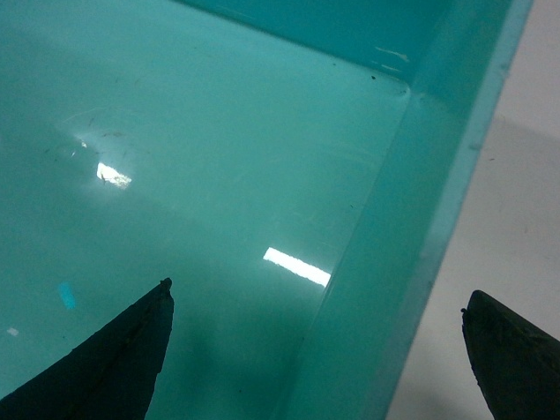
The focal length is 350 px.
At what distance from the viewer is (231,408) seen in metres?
0.143

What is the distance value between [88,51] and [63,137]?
5.3 cm

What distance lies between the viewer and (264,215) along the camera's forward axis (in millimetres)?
166

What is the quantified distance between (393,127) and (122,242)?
0.143 meters

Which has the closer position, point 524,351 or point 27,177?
point 524,351

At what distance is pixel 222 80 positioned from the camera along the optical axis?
18.8 cm

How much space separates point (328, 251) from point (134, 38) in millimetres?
160

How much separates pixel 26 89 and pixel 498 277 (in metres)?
0.257

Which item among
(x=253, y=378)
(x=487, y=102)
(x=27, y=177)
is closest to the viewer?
(x=487, y=102)

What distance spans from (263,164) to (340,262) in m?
0.060

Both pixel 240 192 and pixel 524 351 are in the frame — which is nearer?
pixel 524 351

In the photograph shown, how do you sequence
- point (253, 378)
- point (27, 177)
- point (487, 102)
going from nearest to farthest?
1. point (487, 102)
2. point (253, 378)
3. point (27, 177)

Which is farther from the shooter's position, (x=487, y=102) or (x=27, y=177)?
(x=27, y=177)

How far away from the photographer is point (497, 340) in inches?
3.27

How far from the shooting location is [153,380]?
91mm

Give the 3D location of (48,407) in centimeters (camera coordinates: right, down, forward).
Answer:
(-4.0, 3.4, 6.0)

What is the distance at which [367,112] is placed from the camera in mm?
178

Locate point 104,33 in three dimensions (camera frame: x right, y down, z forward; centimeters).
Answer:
(-9.9, -10.0, 20.2)

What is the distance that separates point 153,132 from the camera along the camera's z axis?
18.1 cm

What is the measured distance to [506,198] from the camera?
165 mm

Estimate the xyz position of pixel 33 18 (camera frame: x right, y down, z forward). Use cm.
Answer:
(-14.3, -11.1, 20.8)

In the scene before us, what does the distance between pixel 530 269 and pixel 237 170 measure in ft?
0.465

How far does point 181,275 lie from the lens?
0.159 metres
